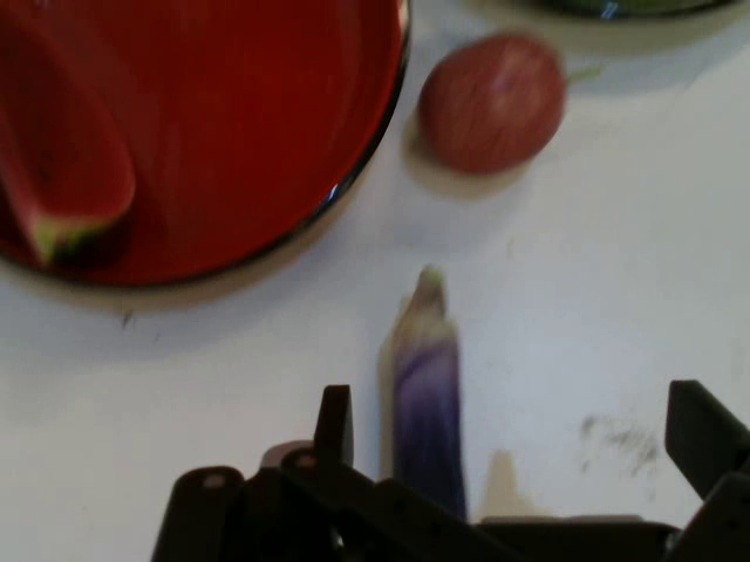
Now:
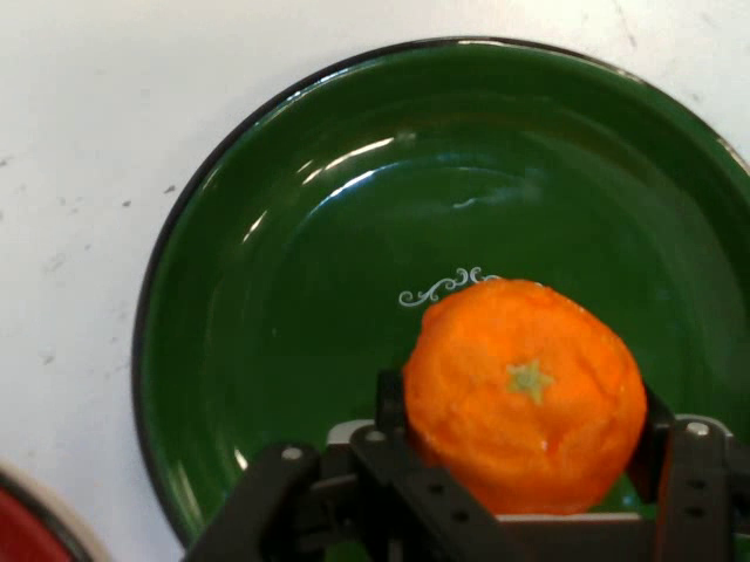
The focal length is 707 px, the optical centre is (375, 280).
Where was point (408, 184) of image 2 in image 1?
out of view
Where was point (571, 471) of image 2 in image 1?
out of view
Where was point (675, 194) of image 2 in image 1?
out of view
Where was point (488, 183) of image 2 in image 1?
out of view
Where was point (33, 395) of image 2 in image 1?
out of view
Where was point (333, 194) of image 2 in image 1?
out of view
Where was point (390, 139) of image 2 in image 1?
out of view
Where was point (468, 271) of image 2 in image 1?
out of view
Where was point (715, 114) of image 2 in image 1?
out of view
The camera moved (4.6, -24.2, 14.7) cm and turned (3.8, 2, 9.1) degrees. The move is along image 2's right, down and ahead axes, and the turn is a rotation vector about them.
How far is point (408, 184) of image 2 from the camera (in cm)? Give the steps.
In image 1: out of view, so can't triangulate
Estimated depth ≈ 27.9 cm
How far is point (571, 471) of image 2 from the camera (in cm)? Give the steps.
In image 1: out of view, so can't triangulate
Estimated depth ≈ 14.2 cm
